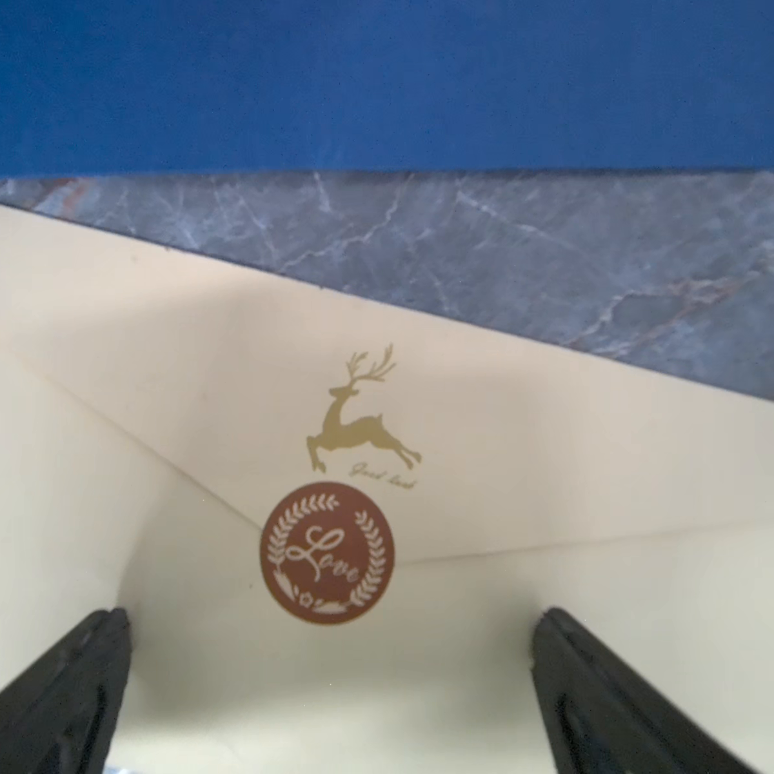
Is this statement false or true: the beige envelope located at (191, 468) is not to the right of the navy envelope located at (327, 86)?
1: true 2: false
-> 1: true
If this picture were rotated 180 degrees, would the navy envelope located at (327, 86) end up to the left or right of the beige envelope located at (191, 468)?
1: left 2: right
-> 1: left
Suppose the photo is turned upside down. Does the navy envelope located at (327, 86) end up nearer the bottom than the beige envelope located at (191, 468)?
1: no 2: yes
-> 2: yes
